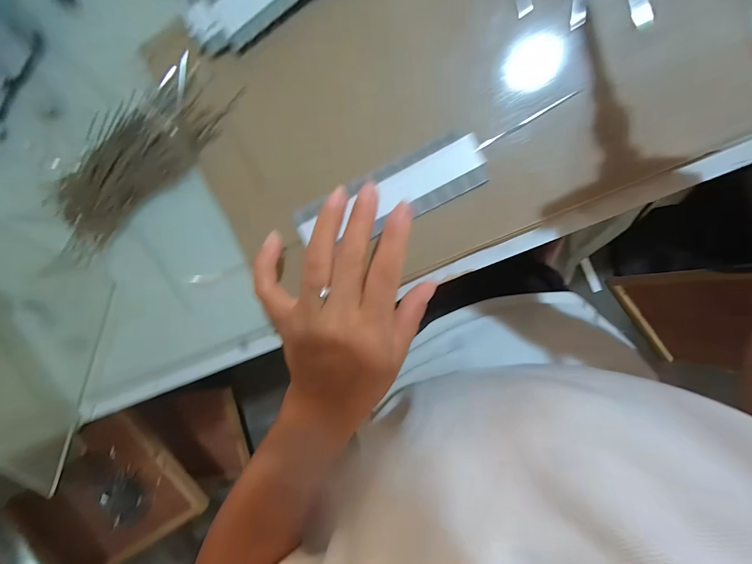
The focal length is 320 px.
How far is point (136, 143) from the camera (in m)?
0.22
